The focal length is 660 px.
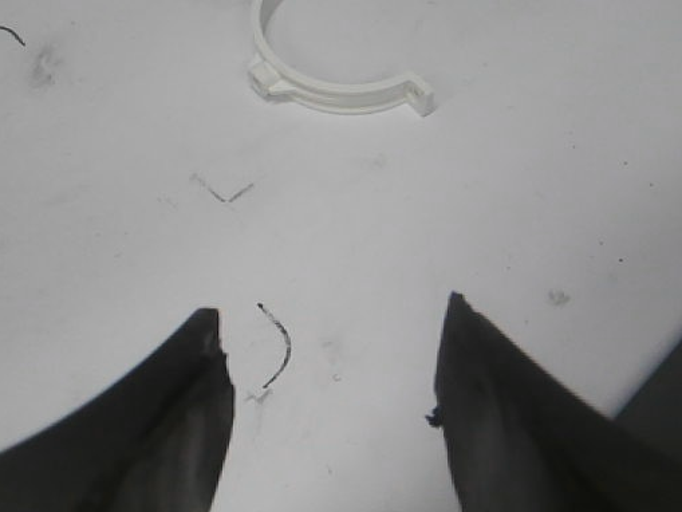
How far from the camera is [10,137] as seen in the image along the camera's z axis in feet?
1.220

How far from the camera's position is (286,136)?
0.374 m

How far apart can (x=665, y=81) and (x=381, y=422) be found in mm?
269

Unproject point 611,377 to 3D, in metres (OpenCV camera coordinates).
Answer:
(0.127, 0.056, 0.316)

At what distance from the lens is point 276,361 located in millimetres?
318

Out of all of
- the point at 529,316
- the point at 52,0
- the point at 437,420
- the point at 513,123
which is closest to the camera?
the point at 437,420

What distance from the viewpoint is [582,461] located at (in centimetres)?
7.4

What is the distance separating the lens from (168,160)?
366 mm

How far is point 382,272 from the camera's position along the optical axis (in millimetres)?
338

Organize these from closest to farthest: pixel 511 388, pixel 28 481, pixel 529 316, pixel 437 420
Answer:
pixel 28 481 → pixel 511 388 → pixel 437 420 → pixel 529 316

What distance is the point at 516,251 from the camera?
1.127 feet

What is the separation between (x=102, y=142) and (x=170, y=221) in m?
0.068

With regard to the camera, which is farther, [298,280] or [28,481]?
[298,280]

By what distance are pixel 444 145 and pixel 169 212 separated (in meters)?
0.158

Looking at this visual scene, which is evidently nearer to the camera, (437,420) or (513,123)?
(437,420)

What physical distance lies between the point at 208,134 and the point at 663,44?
0.288m

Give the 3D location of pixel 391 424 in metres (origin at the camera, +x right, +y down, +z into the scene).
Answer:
(0.023, 0.076, 0.306)

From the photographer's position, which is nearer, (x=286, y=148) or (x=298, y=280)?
(x=298, y=280)

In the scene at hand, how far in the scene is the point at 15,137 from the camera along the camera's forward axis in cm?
37.2

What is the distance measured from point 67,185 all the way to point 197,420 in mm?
296

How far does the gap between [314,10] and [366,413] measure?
0.841ft

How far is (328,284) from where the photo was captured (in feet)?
1.098

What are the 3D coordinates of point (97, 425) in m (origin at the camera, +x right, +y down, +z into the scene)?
(-0.029, 0.020, 0.081)
